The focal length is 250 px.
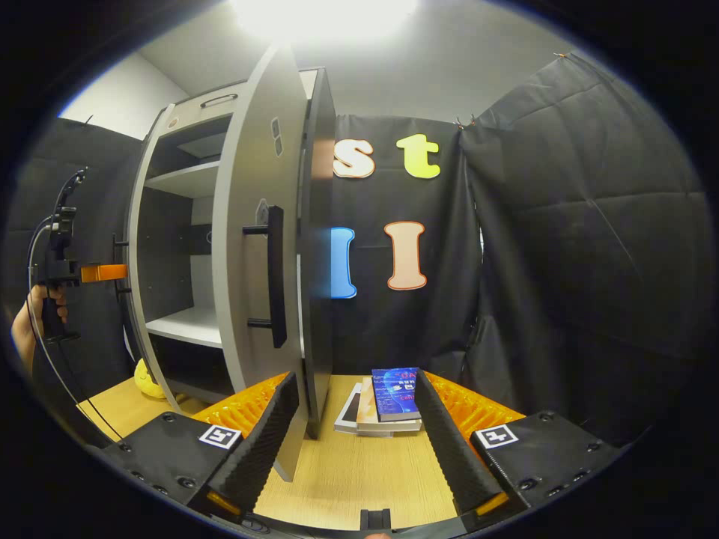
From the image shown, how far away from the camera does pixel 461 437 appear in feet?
0.220

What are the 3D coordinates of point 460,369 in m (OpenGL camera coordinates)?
(0.475, -0.525, -0.964)

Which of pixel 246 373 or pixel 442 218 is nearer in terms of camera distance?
pixel 246 373

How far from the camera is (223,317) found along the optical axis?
0.175 meters

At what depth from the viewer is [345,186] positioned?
0.946 metres

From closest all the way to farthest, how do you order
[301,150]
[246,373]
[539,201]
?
[246,373]
[301,150]
[539,201]

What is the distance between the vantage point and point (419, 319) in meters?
0.996

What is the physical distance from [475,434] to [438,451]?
0.030 m

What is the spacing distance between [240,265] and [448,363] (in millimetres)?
1068

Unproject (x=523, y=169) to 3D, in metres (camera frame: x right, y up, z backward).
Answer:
(0.543, 0.380, -0.597)

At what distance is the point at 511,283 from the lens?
76.3 centimetres

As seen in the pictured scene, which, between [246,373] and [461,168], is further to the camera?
[461,168]

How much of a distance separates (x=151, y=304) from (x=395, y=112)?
1.362m

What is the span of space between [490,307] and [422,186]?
65.5 cm

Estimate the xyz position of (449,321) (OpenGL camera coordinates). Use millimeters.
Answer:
(398, -258, -987)

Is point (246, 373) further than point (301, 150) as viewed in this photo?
No

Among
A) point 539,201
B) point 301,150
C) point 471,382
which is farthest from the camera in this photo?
point 471,382

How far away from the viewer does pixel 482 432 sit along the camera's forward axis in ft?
0.207

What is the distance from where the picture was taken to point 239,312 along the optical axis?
191 millimetres

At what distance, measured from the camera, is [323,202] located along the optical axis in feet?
1.864

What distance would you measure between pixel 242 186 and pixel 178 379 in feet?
2.248

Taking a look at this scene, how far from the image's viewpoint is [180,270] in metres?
0.646

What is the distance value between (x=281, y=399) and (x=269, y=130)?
0.992 ft
